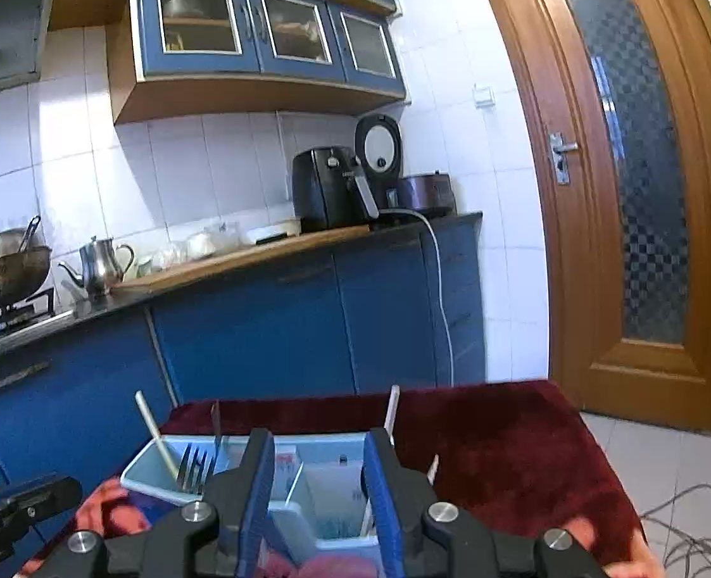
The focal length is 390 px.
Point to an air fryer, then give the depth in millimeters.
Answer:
(325,187), 1194 millimeters

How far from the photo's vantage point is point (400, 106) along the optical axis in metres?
1.57

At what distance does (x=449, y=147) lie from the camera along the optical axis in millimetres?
1481

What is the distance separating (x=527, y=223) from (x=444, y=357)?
1.948 ft

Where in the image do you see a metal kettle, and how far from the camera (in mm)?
(100, 266), 890 mm

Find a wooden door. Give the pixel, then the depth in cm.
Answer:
(626, 174), 102.2 cm

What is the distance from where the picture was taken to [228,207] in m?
1.29

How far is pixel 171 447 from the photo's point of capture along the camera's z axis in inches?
10.29

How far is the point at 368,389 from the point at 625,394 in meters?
0.98

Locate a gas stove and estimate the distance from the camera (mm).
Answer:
(12, 310), 603 mm

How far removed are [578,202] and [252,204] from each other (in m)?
1.16

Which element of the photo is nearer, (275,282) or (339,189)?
(275,282)

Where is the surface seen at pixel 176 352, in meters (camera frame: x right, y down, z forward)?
(-0.337, 0.115, 0.669)

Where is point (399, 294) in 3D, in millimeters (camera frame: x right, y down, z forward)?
(131, 16, 1149)

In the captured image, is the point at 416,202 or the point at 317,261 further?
the point at 416,202

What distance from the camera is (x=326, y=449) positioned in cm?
24.2

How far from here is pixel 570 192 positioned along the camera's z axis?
117.6cm

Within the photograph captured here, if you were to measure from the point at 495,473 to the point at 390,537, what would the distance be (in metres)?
0.31

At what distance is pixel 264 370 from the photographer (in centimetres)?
81.4

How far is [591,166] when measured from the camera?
1099 mm

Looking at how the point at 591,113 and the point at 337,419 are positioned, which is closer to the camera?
the point at 337,419

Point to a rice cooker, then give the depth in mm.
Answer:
(427,193), 1368 mm
